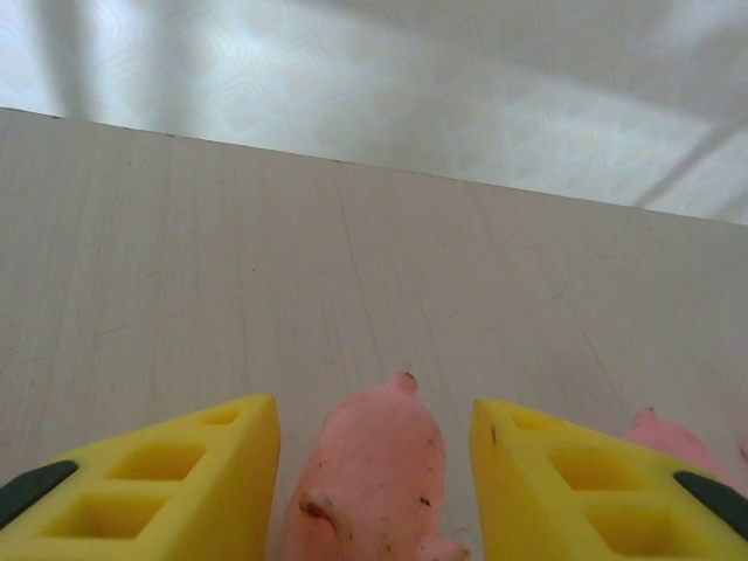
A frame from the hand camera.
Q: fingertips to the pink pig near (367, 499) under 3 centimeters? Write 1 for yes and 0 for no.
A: 1
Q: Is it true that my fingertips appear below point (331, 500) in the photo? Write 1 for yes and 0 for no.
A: 0
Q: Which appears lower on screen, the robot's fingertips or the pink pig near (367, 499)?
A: the pink pig near (367, 499)
